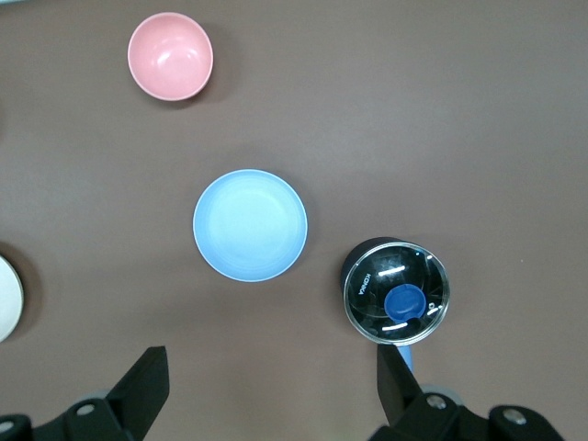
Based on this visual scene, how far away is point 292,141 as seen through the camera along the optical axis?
2.065 ft

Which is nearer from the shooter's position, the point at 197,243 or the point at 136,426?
the point at 136,426

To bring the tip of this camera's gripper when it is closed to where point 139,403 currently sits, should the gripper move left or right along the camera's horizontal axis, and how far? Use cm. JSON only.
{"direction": "left", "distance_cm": 4.4}

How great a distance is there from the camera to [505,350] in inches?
26.30

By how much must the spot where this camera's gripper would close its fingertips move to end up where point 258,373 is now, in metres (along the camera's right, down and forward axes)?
(-0.061, 0.229, 0.511)

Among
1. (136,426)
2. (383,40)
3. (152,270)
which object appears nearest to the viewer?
(136,426)

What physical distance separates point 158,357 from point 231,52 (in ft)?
1.935

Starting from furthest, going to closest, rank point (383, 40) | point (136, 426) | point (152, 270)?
point (152, 270), point (383, 40), point (136, 426)

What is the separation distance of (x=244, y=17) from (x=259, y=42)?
0.048 m

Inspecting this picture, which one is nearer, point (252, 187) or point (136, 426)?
point (136, 426)

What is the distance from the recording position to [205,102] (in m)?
0.622

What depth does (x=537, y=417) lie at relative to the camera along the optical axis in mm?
94

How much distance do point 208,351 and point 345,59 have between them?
1.926 ft

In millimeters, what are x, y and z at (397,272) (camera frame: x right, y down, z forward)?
(157, 78, 552)

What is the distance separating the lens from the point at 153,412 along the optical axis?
13.3 centimetres

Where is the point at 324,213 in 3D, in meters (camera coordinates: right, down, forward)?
(0.051, -0.015, 0.643)

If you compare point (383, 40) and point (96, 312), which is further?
point (96, 312)

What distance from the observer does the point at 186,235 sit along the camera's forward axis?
2.124ft

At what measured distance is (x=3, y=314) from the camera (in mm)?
632

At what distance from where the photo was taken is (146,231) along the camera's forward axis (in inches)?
25.44

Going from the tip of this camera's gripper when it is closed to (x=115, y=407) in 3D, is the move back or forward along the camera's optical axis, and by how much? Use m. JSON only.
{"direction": "back", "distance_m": 0.052}

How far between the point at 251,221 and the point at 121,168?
0.251m

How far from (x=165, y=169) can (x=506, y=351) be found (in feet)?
2.359

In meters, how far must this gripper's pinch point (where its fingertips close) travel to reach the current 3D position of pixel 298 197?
0.467

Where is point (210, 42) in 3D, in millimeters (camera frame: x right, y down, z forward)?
(-148, -310, 611)

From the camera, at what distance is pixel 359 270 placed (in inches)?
21.83

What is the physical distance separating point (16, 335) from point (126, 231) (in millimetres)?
295
